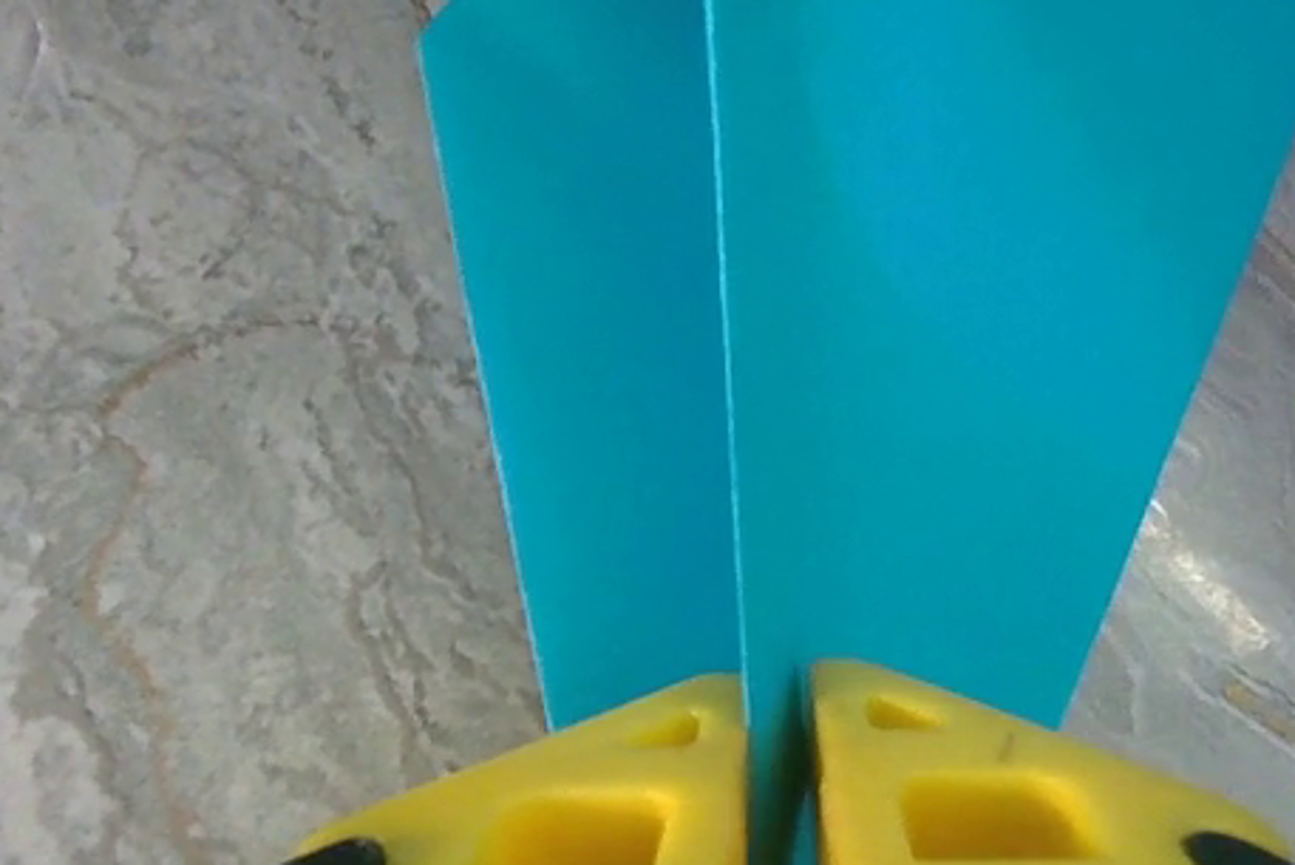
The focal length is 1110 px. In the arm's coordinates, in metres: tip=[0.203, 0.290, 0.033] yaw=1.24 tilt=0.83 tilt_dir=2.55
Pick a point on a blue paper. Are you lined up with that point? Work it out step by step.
Blue paper: pixel (565, 75)
Spot straight below the gripper: (737, 721)
Error right in the picture ≈ -0.021 m
Error up in the picture ≈ 0.067 m
Picture right, in the arm's axes = (cos(yaw), sin(yaw)) = (cos(1.24), sin(1.24)) = (0.325, 0.946)
Picture up, in the arm's axes = (-sin(yaw), cos(yaw)) = (-0.946, 0.325)
Move = error right × picture right + error up × picture up = -0.021 × (0.325, 0.946) + 0.067 × (-0.946, 0.325) = (-0.070, 0.002) m
New position = tip + move = (0.203, 0.290) + (-0.070, 0.002) = (0.133, 0.292) m
Length of the move = √((-0.070)² + 0.002²) = 0.070 m
Lined up (within 0.02 m)? 0.070 ≥ 0.02, so no
